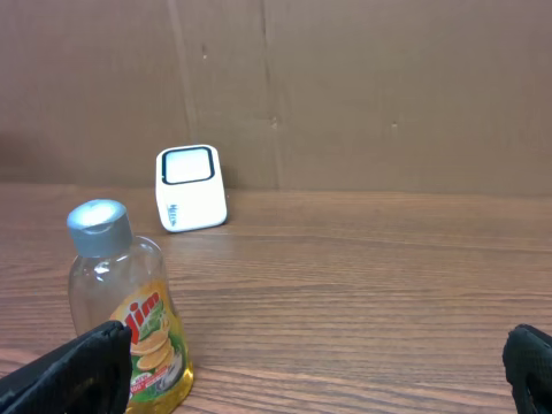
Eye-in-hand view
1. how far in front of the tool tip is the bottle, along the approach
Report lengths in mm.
113
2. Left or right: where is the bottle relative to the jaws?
left
